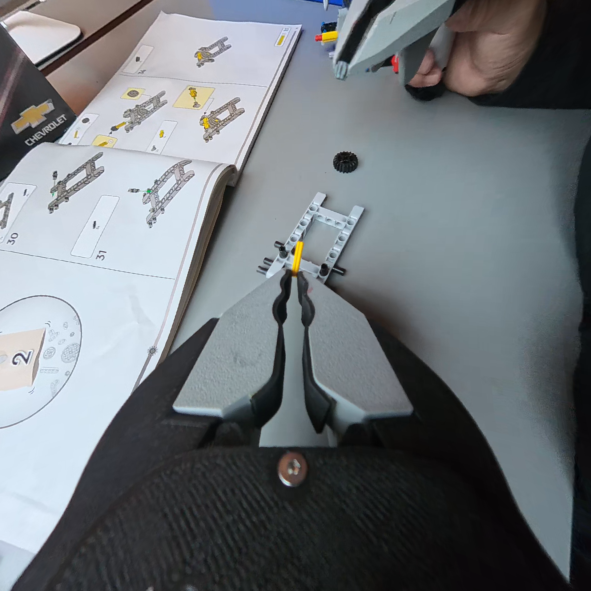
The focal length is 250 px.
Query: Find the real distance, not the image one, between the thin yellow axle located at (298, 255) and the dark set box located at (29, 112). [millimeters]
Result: That's roughly 299 millimeters.
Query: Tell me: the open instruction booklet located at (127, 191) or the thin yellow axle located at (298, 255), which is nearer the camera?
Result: The thin yellow axle is in front.
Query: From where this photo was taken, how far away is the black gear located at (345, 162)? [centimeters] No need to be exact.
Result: Looks like 21 centimeters.
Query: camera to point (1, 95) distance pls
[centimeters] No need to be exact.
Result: Approximately 21 centimeters.
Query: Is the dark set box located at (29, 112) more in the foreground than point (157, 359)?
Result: no
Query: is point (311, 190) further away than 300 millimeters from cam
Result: no
